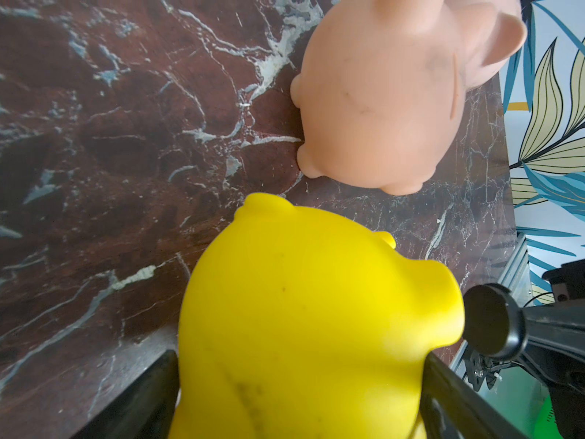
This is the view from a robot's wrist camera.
Input: Who is nearer to the camera, the black round cap at (491,321) or the spot at pixel (295,378)? Answer in a sentence.
Output: Between the black round cap at (491,321) and the spot at pixel (295,378), the one that comes first in depth is the spot at pixel (295,378).
Input: Tell me how far into the scene the spot at pixel (433,89) sits, measured from the camera. Answer in a sentence.
Output: The camera's distance to the spot at pixel (433,89) comes out to 126 mm.
Input: Tell me how far it is between the spot at pixel (576,61) and the black round cap at (491,321). Answer in a sentence.
Output: Going straight from the spot at pixel (576,61) to the black round cap at (491,321) covers 638 mm.
Input: Straight-line distance, the spot at pixel (433,89) to the spot at pixel (450,134)? Answer in a sentence.
Output: The vector from the spot at pixel (433,89) to the spot at pixel (450,134) has a length of 31 mm.
Input: which one is more distant the spot at pixel (450,134) or the spot at pixel (563,288)
Answer in a sentence.
Output: Of the pair the spot at pixel (450,134) and the spot at pixel (563,288), the one farther out is the spot at pixel (563,288).
Input: Give me the depth of the spot at pixel (576,61). Answer in a sentence.
Output: Measured from the camera, the spot at pixel (576,61) is 456 mm away.
Input: What's the depth of the spot at pixel (141,299) in this frame? Answer in a sentence.
Output: The camera is separated from the spot at pixel (141,299) by 136 mm.
